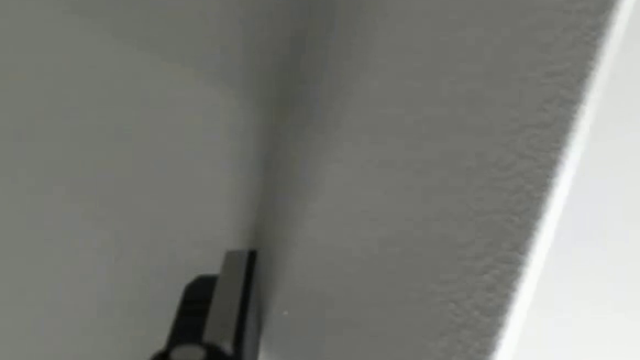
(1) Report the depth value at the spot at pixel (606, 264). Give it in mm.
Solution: around 422 millimetres
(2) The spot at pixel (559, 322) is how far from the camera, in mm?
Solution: around 424 millimetres
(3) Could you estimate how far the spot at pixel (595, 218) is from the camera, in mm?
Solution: around 423 millimetres
